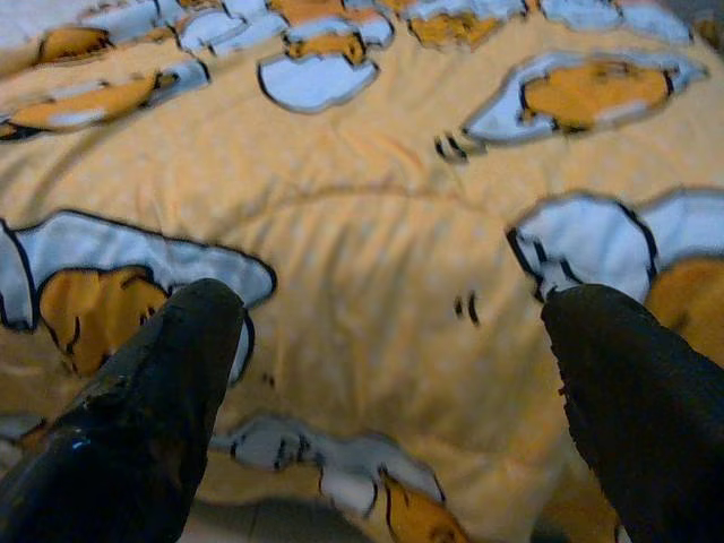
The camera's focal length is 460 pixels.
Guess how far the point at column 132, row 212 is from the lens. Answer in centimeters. 40.1
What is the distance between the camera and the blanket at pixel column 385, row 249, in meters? 0.359
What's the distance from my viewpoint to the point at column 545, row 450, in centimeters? 37.4
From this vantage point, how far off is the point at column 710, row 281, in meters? 0.328
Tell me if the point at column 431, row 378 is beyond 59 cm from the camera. no
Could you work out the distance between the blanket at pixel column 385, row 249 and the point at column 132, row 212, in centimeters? 22.6
